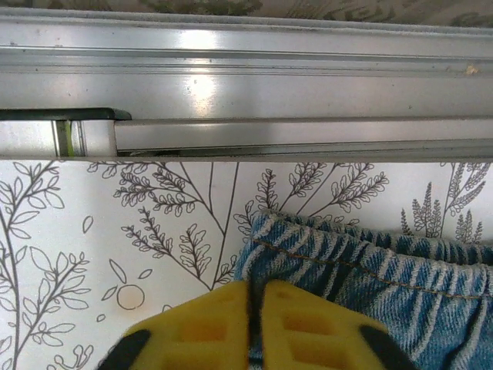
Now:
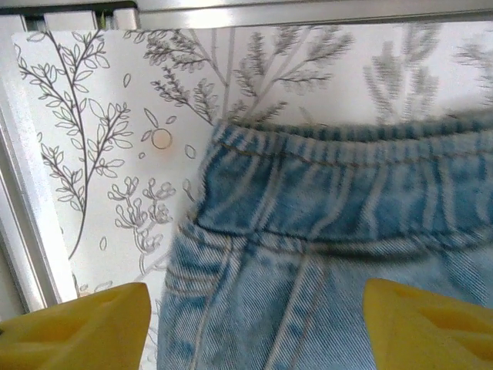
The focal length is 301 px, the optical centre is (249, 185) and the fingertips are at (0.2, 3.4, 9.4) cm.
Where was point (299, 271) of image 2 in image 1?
out of view
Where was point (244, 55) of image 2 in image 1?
[250, 196]
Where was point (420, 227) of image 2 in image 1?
out of view
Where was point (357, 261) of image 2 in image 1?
out of view
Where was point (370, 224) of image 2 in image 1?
out of view
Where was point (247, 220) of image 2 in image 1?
out of view
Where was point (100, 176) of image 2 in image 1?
[38, 345]
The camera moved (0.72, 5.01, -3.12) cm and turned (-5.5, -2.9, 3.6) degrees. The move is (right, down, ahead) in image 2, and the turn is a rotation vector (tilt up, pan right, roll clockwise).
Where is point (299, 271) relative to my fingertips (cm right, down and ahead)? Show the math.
In image 1: out of view, so can't triangulate
Depth ≈ 13.4 cm
Right of the camera = (x − centre x) × depth / focal length = (299 − 249) × 13.4 / 301 = 2.2 cm
Down from the camera = (y − centre y) × depth / focal length = (271 − 185) × 13.4 / 301 = 3.8 cm
Offset = (right, down, depth) − fingertips = (2.2, 3.8, 13.4) − (0.2, 3.4, 9.4) = (2.0, 0.4, 4.0) cm
Between the fingers? no
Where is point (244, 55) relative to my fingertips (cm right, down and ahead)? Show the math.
In image 1: (250, 196)
Lens distortion: small
Corrected for the turn = (250, 196) rotated by (5.5, 2.9, -3.6) degrees = (265, 167)
Parallax in y = 167 − 55 = 112 px
Pixels from centre = 167 − 185 = -18 px
Depth = (focal length × move down − pixels from centre × move ahead) / parallax = (301 × 5.01 − (-18) × (-3.12)) / 112 = (1508.01 − 56.16) / 112 = 1451.85 / 112 = 13.0 cm
Right of the camera = (x − centre x) × depth / focal length = (244 − 249) × 13.0 / 301 = -0.2 cm
Down from the camera = (y − centre y) × depth / focal length = (55 − 185) × 13.0 / 301 = -5.6 cm
Offset = (right, down, depth) − fingertips = (-0.2, -5.6, 13.0) − (0.2, 3.4, 9.4) = (-0.4, -9.0, 3.6) cm
Between the fingers? no
